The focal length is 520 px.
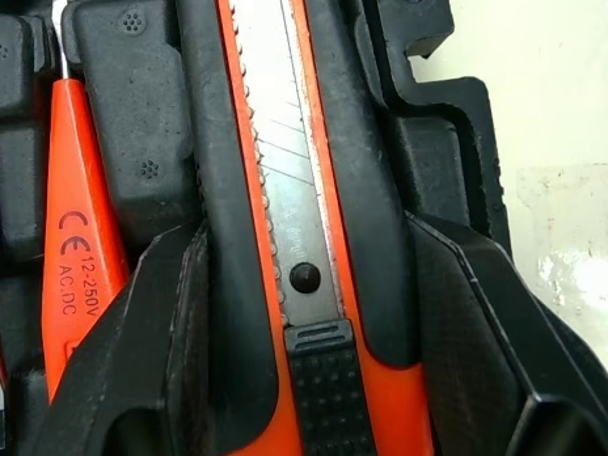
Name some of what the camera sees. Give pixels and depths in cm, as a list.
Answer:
- orange tester pen (80, 240): 9.3 cm
- orange-and-black utility knife (290, 212): 9.2 cm

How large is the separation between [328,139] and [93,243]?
0.155ft

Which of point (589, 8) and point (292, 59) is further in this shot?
point (589, 8)

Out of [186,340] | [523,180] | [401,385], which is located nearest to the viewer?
[186,340]

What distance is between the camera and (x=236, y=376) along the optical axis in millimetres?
88

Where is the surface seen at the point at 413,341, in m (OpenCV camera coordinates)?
(0.018, 0.019, 0.090)

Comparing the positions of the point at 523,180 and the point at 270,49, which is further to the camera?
the point at 523,180

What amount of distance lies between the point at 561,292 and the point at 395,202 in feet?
0.224

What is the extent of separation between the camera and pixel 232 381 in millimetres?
88

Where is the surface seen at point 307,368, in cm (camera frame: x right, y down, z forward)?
(0.0, 2.3, 8.7)

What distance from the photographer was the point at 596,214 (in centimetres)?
13.6

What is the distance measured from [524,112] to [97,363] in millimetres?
121

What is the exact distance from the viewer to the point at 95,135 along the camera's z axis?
98 millimetres

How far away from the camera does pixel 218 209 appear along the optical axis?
0.092m

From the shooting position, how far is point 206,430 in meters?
0.084

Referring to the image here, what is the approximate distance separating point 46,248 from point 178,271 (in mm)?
35

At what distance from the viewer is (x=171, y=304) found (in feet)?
0.224

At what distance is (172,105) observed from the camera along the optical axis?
0.316 ft
